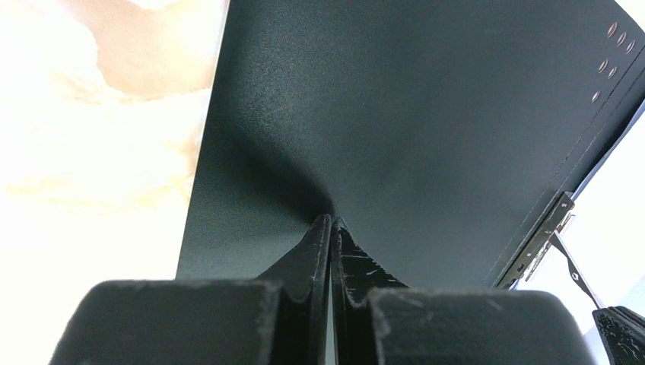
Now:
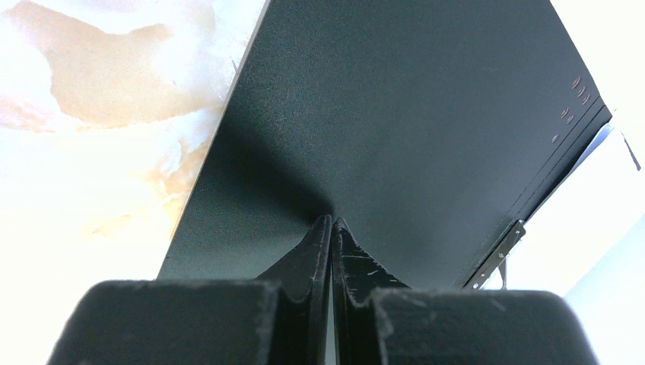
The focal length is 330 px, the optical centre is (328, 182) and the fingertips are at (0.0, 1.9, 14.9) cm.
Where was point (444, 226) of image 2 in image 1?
[476, 207]
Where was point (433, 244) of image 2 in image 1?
[465, 226]
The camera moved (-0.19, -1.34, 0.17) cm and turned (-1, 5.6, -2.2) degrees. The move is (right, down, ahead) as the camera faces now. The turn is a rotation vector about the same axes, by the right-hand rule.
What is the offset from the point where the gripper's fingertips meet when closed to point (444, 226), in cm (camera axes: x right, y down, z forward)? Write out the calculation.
Same point in image 1: (476, 207)
Lens distortion: small
Without the rotation = (476, 207) rotated by (1, -5.6, 2.2) degrees = (438, 205)
Parallax in y = 205 - 226 = -21 px
Pixels from centre = 205 - 182 = 23 px
Depth = (focal length * move down - pixels from centre * move ahead) / parallax = (330 * (-1.34) - 23 * 0.17) / (-21) = (-442.2 - 3.91) / (-21) = -446.11 / (-21) = 21.2 cm
Right of the camera = (x - centre x) * depth / focal length = (444 - 328) * 21.2 / 330 = 7.5 cm
Down from the camera = (y - centre y) * depth / focal length = (226 - 182) * 21.2 / 330 = 2.8 cm
Offset = (right, down, depth) - fingertips = (7.5, 2.8, 21.2) - (0.0, 1.9, 14.9) = (7.5, 0.9, 6.3) cm
Between the fingers? no
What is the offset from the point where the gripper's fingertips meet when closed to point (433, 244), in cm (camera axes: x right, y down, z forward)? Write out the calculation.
Same point in image 1: (465, 226)
Lens distortion: small
Without the rotation = (465, 226) rotated by (1, -5.6, 2.2) degrees = (427, 223)
Parallax in y = 223 - 244 = -21 px
Pixels from centre = 223 - 182 = 41 px
Depth = (focal length * move down - pixels from centre * move ahead) / parallax = (330 * (-1.34) - 41 * 0.17) / (-21) = (-442.2 - 6.97) / (-21) = -449.17 / (-21) = 21.4 cm
Right of the camera = (x - centre x) * depth / focal length = (433 - 328) * 21.4 / 330 = 6.8 cm
Down from the camera = (y - centre y) * depth / focal length = (244 - 182) * 21.4 / 330 = 4.0 cm
Offset = (right, down, depth) - fingertips = (6.8, 4.0, 21.4) - (0.0, 1.9, 14.9) = (6.8, 2.1, 6.5) cm
Between the fingers? no
